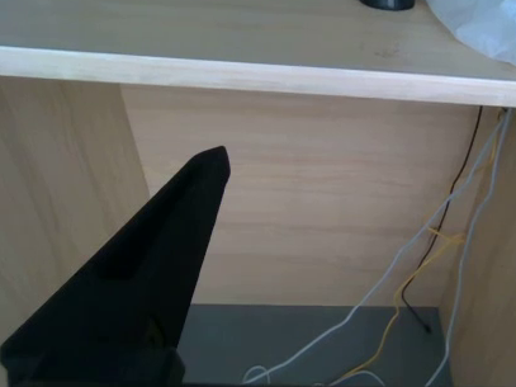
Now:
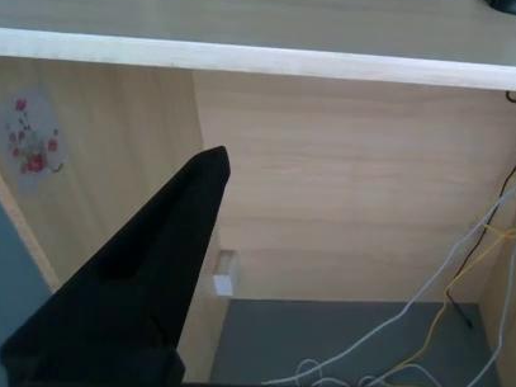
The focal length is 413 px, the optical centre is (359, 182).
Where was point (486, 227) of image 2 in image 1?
[433, 231]
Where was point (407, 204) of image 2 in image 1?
[353, 207]
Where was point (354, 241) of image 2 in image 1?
[301, 245]
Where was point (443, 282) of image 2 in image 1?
[392, 286]
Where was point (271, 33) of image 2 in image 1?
[62, 33]
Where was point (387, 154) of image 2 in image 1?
[326, 155]
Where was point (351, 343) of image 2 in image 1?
[302, 348]
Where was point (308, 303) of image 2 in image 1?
[261, 307]
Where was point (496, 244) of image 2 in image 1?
[449, 248]
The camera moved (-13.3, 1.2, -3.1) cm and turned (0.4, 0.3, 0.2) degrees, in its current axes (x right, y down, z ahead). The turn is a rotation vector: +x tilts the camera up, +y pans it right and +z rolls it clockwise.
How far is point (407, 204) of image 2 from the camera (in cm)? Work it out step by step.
In image 1: (353, 207)
Lens distortion: small
Corrected for the turn = (353, 207) rotated by (-0.4, -0.3, -0.2) degrees = (351, 210)
Shift in x = 351 − 407 = -56 px
Pixels from centre = 351 − 359 = -8 px
Depth = (focal length × move right − pixels from centre × move ahead) ÷ shift = (413 × (-13.3) − (-8) × (-3.1)) ÷ (-56) = (-5492.9 − 24.8) ÷ (-56) = -5517.7 ÷ (-56) = 98.5 cm
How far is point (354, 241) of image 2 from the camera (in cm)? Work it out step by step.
In image 1: (301, 245)
Lens distortion: small
Corrected for the turn = (301, 245) rotated by (-0.4, -0.3, -0.2) degrees = (299, 248)
Shift in x = 299 − 354 = -55 px
Pixels from centre = 299 − 359 = -60 px
Depth = (focal length × move right − pixels from centre × move ahead) ÷ shift = (413 × (-13.3) − (-60) × (-3.1)) ÷ (-55) = (-5492.9 − 186) ÷ (-55) = -5678.9 ÷ (-55) = 103.3 cm
